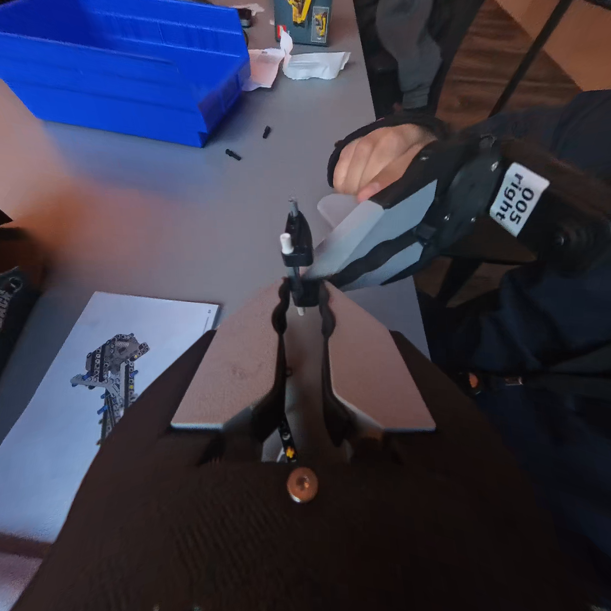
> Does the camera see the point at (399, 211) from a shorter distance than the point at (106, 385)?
yep
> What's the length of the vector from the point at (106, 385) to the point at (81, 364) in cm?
Roughly 3.3cm in a straight line.
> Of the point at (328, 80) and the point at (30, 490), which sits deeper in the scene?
Looks like the point at (328, 80).
